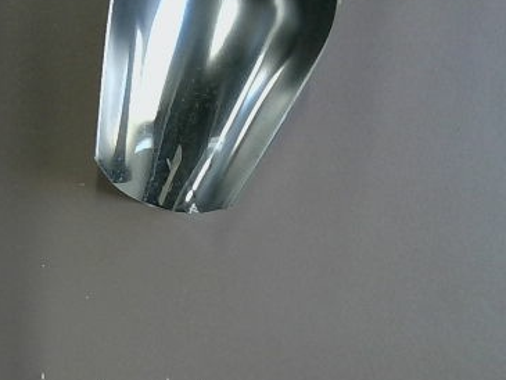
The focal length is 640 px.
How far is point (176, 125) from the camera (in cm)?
30.2
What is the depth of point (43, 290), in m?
0.32
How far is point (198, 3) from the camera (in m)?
0.29
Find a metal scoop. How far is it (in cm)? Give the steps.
Location: (215, 56)
Opposite edges: (104, 39), (313, 66)
Size in pixels = √((313 - 104)² + (66 - 39)²) = 211 px
Physical size ≈ 9.5 cm
Depth = focal length · physical size / size in pixels = 640 · 9.5 / 211 = 28.8 cm
